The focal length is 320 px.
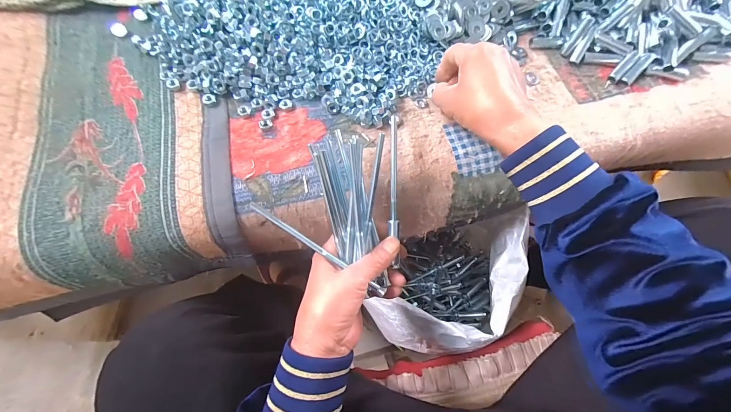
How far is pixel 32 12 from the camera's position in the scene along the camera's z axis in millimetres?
387

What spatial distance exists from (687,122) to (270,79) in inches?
18.38

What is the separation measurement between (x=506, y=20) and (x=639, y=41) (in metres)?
0.156

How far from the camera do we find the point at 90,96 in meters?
0.350

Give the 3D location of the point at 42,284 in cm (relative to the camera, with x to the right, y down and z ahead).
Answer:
(-32.0, 7.7, 31.5)

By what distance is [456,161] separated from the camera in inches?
13.18

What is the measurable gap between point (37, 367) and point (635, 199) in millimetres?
1097

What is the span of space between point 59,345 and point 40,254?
62.8cm

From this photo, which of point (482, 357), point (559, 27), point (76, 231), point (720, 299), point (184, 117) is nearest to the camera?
point (720, 299)

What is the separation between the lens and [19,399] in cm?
68.7

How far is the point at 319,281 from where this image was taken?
0.909ft

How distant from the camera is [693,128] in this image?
35.5cm

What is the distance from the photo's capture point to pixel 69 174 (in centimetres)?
31.4

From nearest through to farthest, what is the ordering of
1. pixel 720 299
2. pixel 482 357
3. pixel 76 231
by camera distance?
pixel 720 299, pixel 76 231, pixel 482 357

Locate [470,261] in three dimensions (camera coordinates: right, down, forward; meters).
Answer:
(0.197, 0.104, 0.594)

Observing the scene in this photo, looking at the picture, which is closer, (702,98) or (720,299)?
(720,299)

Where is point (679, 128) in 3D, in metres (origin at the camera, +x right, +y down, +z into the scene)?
(0.349, -0.086, 0.354)

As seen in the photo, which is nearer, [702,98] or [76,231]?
[76,231]

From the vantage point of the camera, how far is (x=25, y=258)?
29.2cm

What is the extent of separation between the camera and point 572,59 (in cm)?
38.1

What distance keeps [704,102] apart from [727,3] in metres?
0.128

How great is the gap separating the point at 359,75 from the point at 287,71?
8.2 centimetres
